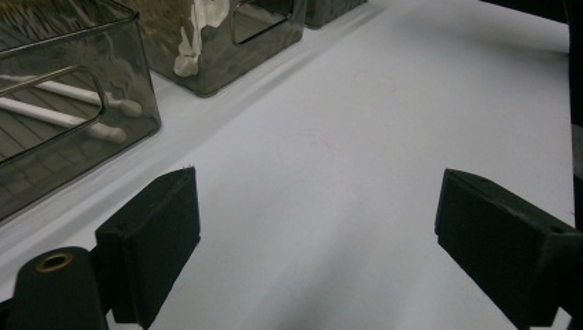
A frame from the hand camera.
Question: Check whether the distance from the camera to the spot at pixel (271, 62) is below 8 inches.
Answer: No

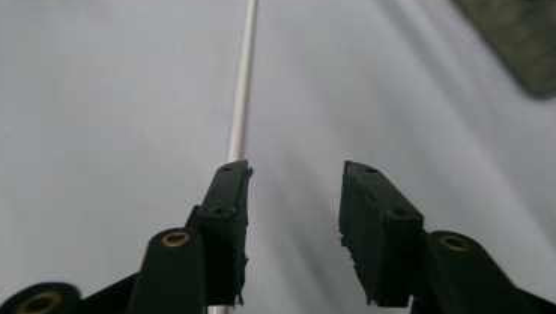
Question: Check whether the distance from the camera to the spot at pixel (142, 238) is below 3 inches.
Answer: No

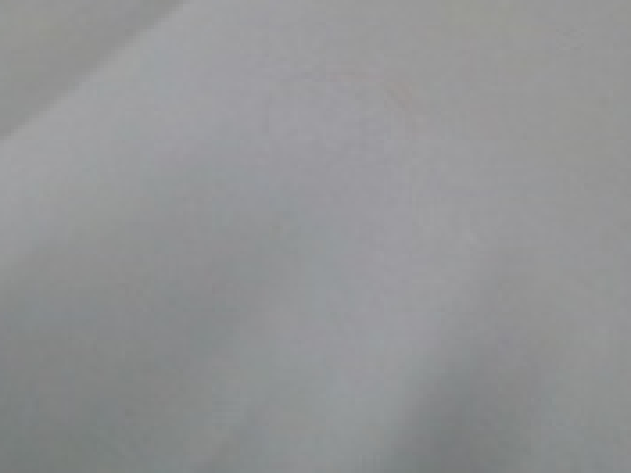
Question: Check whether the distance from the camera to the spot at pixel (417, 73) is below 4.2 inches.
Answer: No

